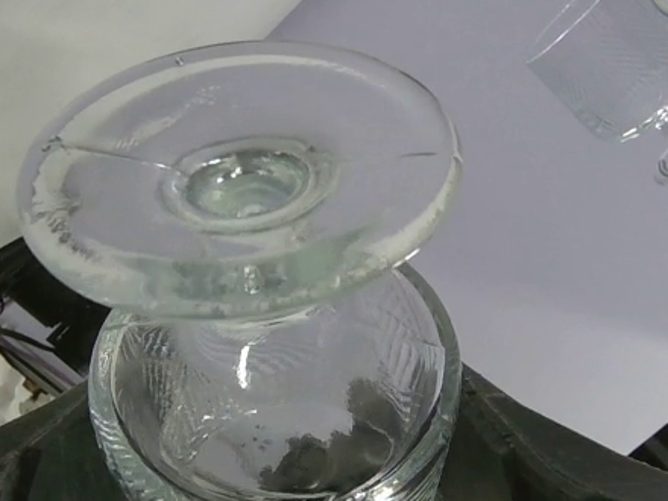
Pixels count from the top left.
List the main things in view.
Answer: There is a clear glass piece with a round disc and a patterned body, another clear glass item at the upper right, a pale surface and some dark parts near the lower edges.
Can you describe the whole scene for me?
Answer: A clear glass piece with a round, flat disc-shaped part is held close to the camera, above a wider clear glass body with a ribbed pattern. Behind it is a pale, greyish-lavender surface, with another clear glass item at the upper right. Dark parts can be seen along the lower edges.
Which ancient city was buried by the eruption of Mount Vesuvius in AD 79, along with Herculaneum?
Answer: Pompeii
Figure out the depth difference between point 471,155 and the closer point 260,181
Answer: ~32 inches
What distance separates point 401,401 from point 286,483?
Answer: ~1 inch
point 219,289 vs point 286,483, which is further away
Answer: point 286,483
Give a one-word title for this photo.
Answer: Glassware
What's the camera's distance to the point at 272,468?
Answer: ~4 inches
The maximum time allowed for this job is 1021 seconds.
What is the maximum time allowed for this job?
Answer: The maximum time allowed is 1021 seconds.
